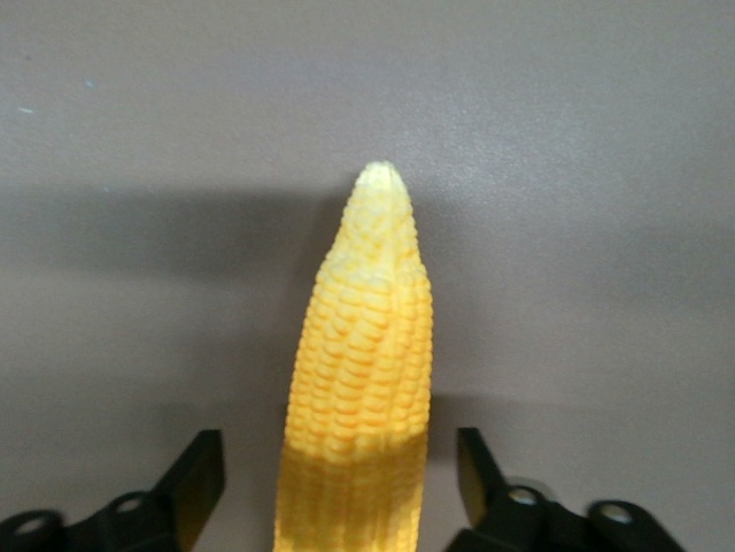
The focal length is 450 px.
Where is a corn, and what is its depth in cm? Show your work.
Location: (353, 454)
Edge pixels: (298, 354), (429, 367)
Span in pixels = sqrt((429 - 298)^2 + (367 - 354)^2) = 132 px
Real span: about 3.8 cm
Depth = focal length * real span / span in pixels = 450 * 3.8 / 132 = 13.0 cm
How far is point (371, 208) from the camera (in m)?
0.121
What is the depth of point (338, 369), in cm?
11.9
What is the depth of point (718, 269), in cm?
15.7
